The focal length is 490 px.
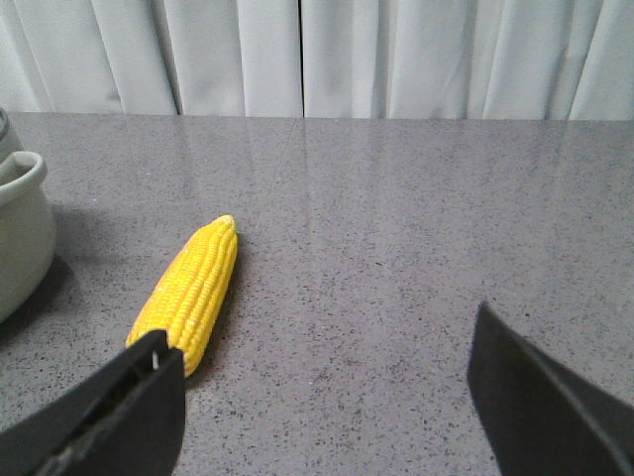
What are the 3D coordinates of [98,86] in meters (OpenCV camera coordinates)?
(-0.331, -0.215, 0.756)

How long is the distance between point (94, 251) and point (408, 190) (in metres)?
0.332

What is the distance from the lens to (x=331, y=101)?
0.737m

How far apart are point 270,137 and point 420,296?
36.7 cm

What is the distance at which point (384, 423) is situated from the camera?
30.7 centimetres

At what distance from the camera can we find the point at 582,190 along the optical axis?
0.544 m

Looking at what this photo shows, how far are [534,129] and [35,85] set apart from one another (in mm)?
751

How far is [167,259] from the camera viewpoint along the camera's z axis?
0.454m

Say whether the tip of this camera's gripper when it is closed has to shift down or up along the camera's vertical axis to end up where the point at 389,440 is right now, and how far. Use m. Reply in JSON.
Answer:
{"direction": "down", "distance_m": 0.098}

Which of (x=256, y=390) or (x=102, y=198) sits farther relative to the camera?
(x=102, y=198)

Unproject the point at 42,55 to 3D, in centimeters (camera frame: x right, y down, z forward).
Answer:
(-40.6, -25.6, 73.4)

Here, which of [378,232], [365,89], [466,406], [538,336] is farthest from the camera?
[365,89]

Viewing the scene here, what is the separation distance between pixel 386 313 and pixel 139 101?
562 mm

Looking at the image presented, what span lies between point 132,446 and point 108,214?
47.4 cm

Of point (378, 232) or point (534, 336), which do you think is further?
point (378, 232)

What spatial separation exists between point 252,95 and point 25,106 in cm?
37.1

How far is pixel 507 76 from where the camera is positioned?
69.5cm

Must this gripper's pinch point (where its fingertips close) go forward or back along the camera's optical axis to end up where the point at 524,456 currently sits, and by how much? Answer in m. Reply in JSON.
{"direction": "back", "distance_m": 0.027}

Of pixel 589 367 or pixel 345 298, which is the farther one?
pixel 345 298

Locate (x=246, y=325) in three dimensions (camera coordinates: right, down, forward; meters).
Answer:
(-0.053, 0.077, 0.379)

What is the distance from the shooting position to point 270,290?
413 millimetres

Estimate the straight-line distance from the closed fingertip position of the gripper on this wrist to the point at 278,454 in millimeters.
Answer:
206

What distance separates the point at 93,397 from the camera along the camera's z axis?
0.083 meters

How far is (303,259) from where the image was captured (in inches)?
17.65

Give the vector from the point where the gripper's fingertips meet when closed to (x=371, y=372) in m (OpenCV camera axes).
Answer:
(0.037, 0.069, 0.223)

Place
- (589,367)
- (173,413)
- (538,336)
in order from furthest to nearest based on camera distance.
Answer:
(538,336), (589,367), (173,413)

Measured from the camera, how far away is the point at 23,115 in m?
0.772
